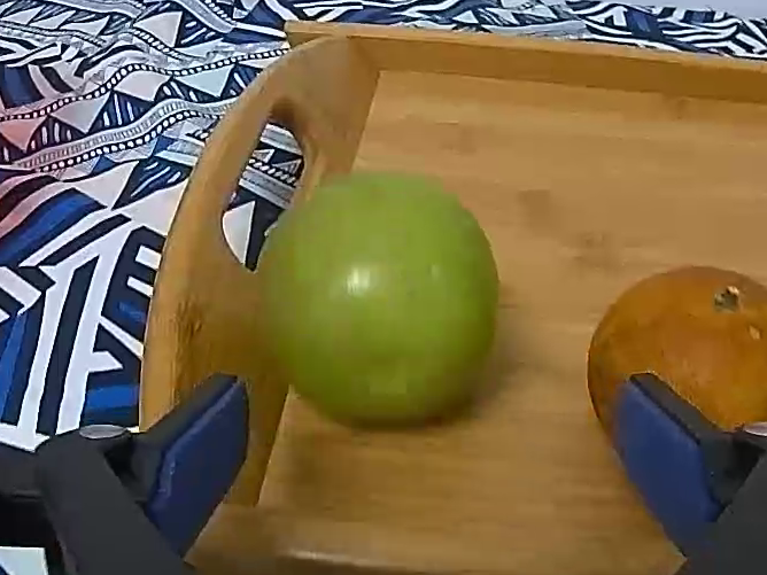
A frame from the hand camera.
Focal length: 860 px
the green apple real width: 54 millimeters
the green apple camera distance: 180 millimeters
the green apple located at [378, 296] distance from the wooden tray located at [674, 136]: 193 millimeters
